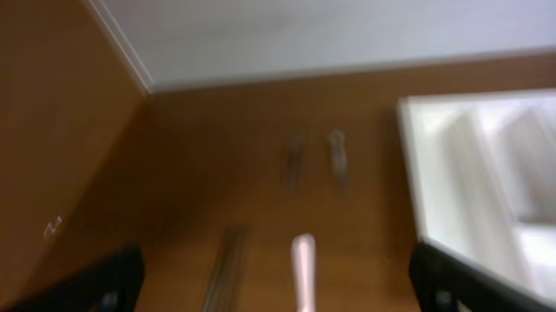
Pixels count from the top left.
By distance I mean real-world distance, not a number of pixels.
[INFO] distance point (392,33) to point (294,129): 28 centimetres
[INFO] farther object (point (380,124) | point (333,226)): point (380,124)
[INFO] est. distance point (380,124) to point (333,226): 21 centimetres
